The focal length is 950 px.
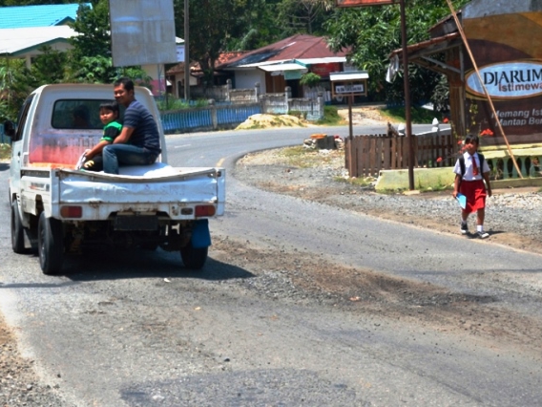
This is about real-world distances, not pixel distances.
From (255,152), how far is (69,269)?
77.9 ft

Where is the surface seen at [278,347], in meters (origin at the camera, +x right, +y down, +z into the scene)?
(0.05, 1.09, 7.25)

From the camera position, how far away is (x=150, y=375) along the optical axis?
6515mm

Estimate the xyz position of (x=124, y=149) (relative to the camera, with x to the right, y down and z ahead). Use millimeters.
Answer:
(-1604, -590, 10420)

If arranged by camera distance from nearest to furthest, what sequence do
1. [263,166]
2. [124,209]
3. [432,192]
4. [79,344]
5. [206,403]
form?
[206,403] < [79,344] < [124,209] < [432,192] < [263,166]

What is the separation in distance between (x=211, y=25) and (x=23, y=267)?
5627cm

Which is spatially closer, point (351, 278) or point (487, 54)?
point (351, 278)

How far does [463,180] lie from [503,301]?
5.07m

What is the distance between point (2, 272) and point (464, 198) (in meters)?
6.64

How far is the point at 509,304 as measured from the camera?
8889mm

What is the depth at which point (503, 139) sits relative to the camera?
20.7 meters

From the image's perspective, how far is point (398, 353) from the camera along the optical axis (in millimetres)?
7107

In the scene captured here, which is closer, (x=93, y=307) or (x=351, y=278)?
(x=93, y=307)

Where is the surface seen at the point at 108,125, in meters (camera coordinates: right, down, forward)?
(-1.85, -0.88, 10.82)

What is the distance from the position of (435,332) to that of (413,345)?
18.5 inches

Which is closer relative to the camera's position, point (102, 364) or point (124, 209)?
point (102, 364)

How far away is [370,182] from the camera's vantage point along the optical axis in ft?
71.6

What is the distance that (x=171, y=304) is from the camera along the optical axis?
8.80 m

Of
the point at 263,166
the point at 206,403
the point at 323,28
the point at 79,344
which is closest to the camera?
the point at 206,403

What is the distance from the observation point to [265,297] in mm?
9211

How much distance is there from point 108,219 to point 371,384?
14.6 feet

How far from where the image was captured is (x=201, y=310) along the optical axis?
8.55 metres

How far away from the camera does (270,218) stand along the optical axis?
16.0 metres
